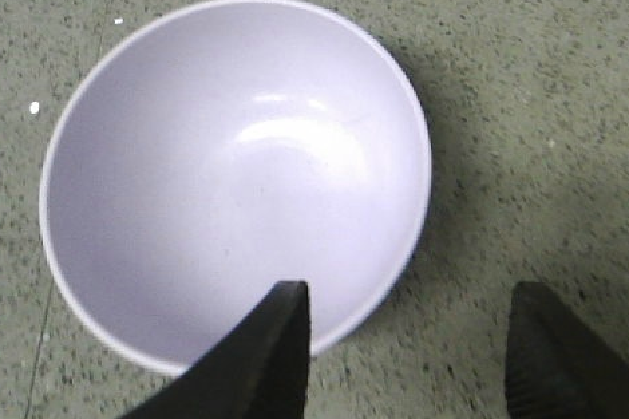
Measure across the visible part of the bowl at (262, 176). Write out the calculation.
True size ≈ 13.3 cm
Endpoints: (40, 210), (430, 152)
Apparent size = √((430 − 40)² + (210 − 152)²) = 394 px
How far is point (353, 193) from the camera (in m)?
0.266
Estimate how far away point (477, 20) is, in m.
0.309
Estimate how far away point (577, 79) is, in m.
0.296
